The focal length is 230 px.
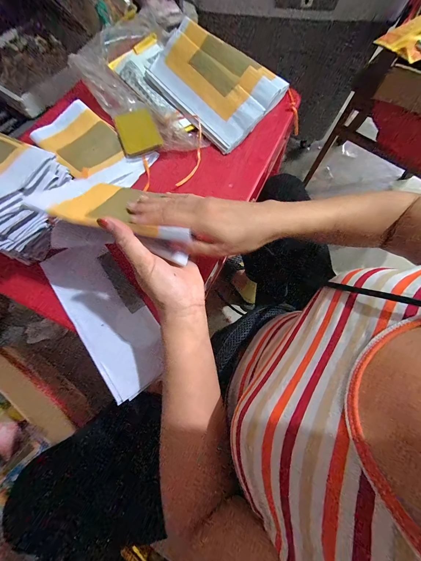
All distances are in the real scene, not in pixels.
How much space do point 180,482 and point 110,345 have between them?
6.95 inches

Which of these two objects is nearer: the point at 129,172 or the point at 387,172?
the point at 129,172

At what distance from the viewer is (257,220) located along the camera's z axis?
26.8cm

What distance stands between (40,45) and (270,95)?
1.225 m

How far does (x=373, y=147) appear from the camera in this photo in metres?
0.756

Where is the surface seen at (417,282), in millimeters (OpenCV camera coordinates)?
(176, 2, 200)

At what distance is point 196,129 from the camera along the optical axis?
1.504ft

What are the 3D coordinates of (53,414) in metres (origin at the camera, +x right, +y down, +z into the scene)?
(-0.383, 0.327, 0.571)

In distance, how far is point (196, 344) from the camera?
0.828ft

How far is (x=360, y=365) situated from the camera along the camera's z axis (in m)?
0.170

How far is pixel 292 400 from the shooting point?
7.24 inches

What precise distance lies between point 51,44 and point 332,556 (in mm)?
1655

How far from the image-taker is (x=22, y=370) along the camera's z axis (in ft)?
2.030

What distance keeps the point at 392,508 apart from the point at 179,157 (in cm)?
50.0

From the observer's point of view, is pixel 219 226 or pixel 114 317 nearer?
pixel 219 226

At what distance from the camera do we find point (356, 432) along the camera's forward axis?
0.141 m

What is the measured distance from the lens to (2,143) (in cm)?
31.0

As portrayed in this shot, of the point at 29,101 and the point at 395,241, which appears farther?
the point at 29,101

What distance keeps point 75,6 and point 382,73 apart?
119.2 cm

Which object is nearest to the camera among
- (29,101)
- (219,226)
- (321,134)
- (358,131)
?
(219,226)

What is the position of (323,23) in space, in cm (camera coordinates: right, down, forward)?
(32.2, -73.5, 67.0)

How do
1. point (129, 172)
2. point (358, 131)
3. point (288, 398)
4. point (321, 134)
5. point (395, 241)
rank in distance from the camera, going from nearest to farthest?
point (288, 398) → point (395, 241) → point (129, 172) → point (358, 131) → point (321, 134)
